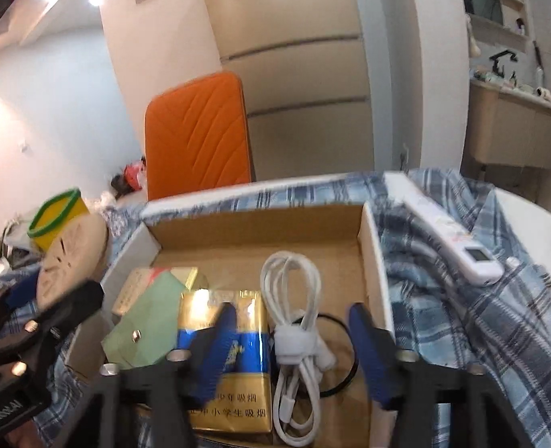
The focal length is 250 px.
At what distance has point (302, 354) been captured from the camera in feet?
0.380

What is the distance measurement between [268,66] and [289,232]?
2.558ft

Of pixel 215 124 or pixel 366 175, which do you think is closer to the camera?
pixel 366 175

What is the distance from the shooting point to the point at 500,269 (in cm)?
12.4

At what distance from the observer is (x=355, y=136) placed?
2.895ft

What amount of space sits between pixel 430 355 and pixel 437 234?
0.328ft

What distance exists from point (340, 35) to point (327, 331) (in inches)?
35.40

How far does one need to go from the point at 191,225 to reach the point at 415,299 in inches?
8.67

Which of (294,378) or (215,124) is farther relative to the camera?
(215,124)

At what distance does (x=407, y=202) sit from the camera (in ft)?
0.771

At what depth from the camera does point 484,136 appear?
2.641 feet

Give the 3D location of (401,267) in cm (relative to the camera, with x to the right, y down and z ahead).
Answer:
(10.1, 3.4, 17.8)

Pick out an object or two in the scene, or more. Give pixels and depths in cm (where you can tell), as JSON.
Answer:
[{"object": "green pouch", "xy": [148, 326], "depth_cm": 15.6}, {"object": "white remote", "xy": [449, 245], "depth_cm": 15.5}, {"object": "box", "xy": [373, 254], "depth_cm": 15.7}, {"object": "coiled white cable", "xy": [288, 278]}, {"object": "disc", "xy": [73, 254]}]

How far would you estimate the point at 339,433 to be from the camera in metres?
0.099

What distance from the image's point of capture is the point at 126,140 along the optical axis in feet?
8.770

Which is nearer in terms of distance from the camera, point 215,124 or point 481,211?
point 481,211

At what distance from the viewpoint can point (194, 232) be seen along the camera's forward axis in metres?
0.252

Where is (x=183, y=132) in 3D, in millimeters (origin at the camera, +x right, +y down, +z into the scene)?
(-222, -221, 535)
